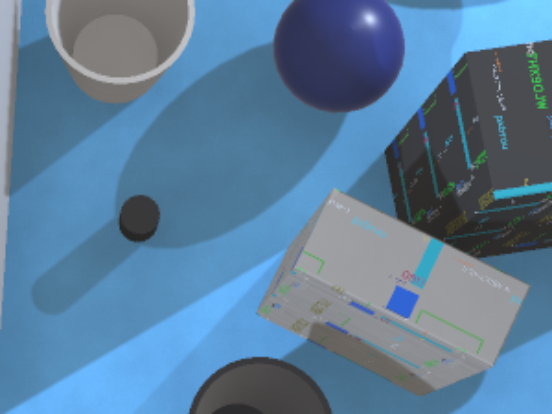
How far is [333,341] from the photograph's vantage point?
92.2 centimetres

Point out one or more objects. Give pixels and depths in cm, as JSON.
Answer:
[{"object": "cup", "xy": [118, 17], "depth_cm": 97.1}, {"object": "cap", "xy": [138, 218], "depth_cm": 93.1}]

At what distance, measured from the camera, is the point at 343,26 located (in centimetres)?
91.8

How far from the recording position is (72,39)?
3.142ft

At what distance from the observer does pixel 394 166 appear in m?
0.958

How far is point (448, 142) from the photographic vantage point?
2.750 feet

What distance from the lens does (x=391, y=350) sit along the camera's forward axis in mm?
873
